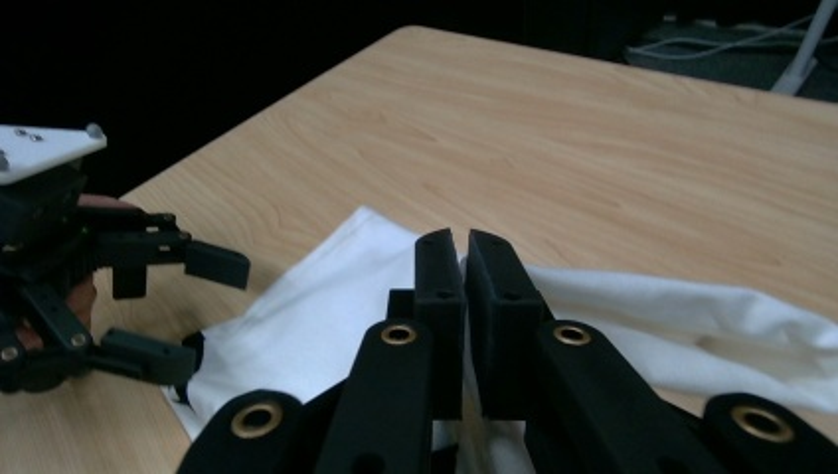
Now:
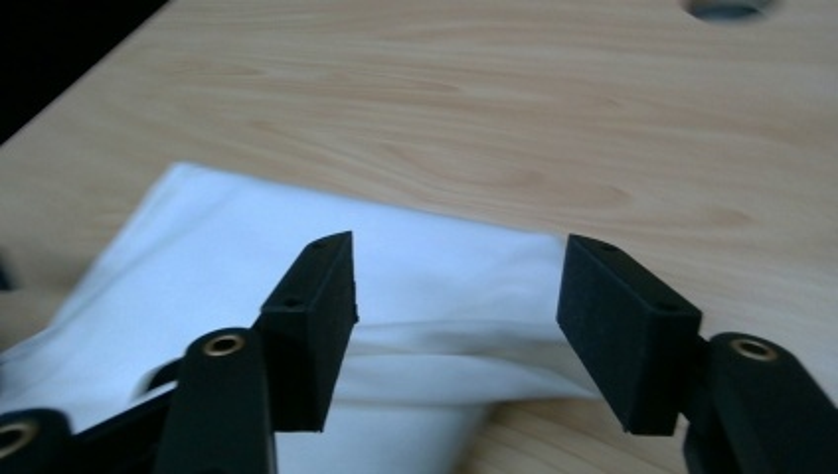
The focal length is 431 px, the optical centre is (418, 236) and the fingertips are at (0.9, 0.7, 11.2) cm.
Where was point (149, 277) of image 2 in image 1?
[332, 301]
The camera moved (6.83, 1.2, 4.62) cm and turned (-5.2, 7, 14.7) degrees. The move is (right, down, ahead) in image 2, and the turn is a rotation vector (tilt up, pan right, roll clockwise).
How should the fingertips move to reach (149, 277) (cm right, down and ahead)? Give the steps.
In image 1: (332, 301)
Lens distortion: small
Corrected for the turn = (332, 301) rotated by (5.2, -7, -14.7) degrees = (292, 290)
Parallax in x = 292 − 149 = 143 px
Pixels from centre = 292 − 418 = -126 px
Depth = (focal length × move right − pixels from centre × move ahead) / parallax = (431 × 6.83 − (-126) × 4.62) / 143 = (2943.73 − (-582.12)) / 143 = 3525.85 / 143 = 24.7 cm
Right of the camera ≈ -15.6 cm
Down from the camera ≈ 2.4 cm
Offset = (right, down, depth) − fingertips = (-15.6, 2.4, 24.7) − (0.9, 0.7, 11.2) = (-16.5, 1.7, 13.5) cm
Would closing now pinch that exact spot? no
